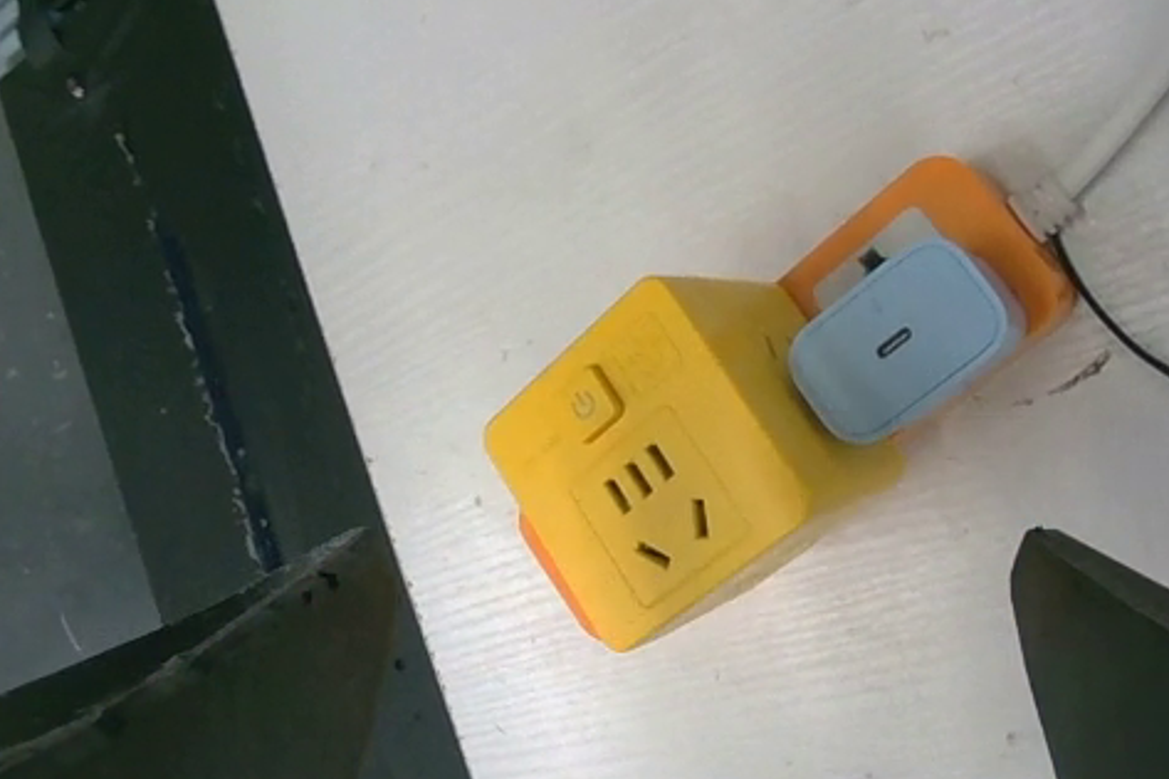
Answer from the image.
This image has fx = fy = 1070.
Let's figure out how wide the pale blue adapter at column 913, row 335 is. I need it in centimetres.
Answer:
2.9 centimetres
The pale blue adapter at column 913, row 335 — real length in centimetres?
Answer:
4.3 centimetres
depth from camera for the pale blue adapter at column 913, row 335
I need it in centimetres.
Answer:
20.8 centimetres
